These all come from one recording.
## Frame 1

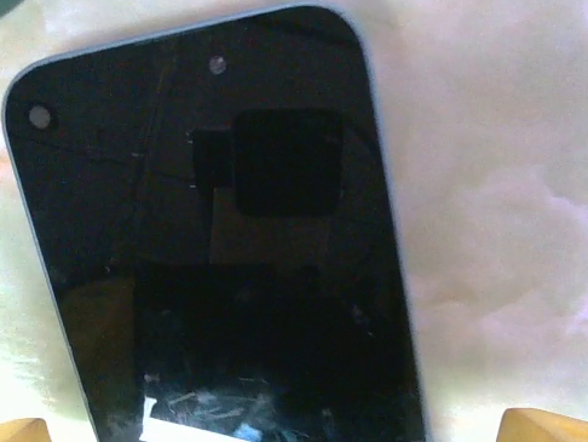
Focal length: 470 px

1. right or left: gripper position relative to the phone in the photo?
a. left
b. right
b
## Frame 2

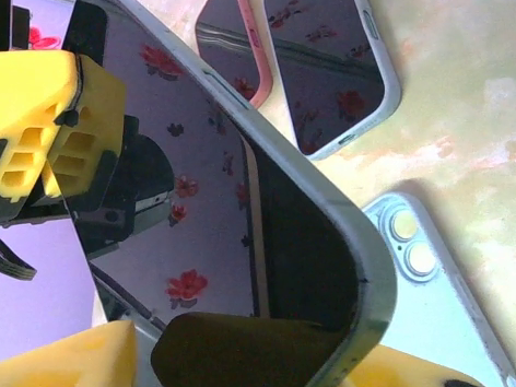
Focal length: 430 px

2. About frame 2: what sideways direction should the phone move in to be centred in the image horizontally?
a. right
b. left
b
